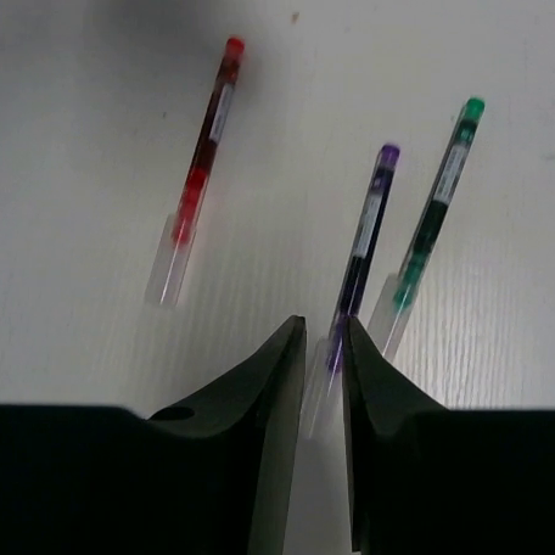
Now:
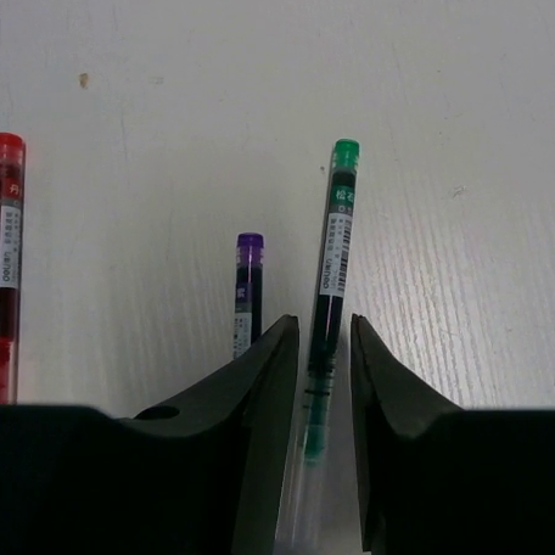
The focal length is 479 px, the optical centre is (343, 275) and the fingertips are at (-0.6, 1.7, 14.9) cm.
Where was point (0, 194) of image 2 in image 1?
[224, 77]
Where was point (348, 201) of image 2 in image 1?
[469, 140]
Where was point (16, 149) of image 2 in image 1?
[240, 50]
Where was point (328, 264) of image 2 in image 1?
[443, 180]
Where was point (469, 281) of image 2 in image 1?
[541, 228]
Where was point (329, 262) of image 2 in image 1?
[444, 179]
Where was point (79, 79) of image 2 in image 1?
[292, 17]
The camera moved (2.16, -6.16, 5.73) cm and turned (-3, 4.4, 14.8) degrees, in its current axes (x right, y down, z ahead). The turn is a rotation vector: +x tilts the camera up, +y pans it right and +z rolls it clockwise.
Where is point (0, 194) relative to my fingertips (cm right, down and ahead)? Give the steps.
In image 1: (224, 77)
Lens distortion: small
Without the rotation = (224, 77) rotated by (3, -4.4, -14.8) degrees = (129, 85)
Shift in x = 129 − 0 = 129 px
Pixels from centre = 129 − 343 = -214 px
Depth = (focal length × move right − pixels from centre × move ahead) ÷ shift = (479 × 2.16 − (-214) × 5.73) ÷ 129 = (1034.64 − (-1226.22)) ÷ 129 = 2260.86 ÷ 129 = 17.5 cm
Right of the camera ≈ -12.7 cm
Down from the camera ≈ -3.0 cm
Offset = (right, down, depth) − fingertips = (-12.7, -3.0, 17.5) − (-0.6, 1.7, 14.9) = (-12.1, -4.7, 2.6) cm
Would the fingertips close on that exact spot? no
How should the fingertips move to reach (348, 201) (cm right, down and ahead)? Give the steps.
In image 1: (469, 140)
Lens distortion: small
Without the rotation = (469, 140) rotated by (3, -4.4, -14.8) degrees = (391, 92)
Shift in y = 92 − 201 = -109 px
Pixels from centre = 92 − 275 = -183 px
Depth = (focal length × move down − pixels from centre × move ahead) ÷ shift = (479 × (-6.16) − (-183) × 5.73) ÷ (-109) = (-2950.64 − (-1048.59)) ÷ (-109) = -1902.05 ÷ (-109) = 17.4 cm
Right of the camera = (x − centre x) × depth ÷ focal length = (348 − 343) × 17.4 ÷ 479 = 0.2 cm
Down from the camera = (y − centre y) × depth ÷ focal length = (201 − 275) × 17.4 ÷ 479 = -2.7 cm
Offset = (right, down, depth) − fingertips = (0.2, -2.7, 17.4) − (-0.6, 1.7, 14.9) = (0.8, -4.4, 2.5) cm
Would the fingertips close on that exact spot? no
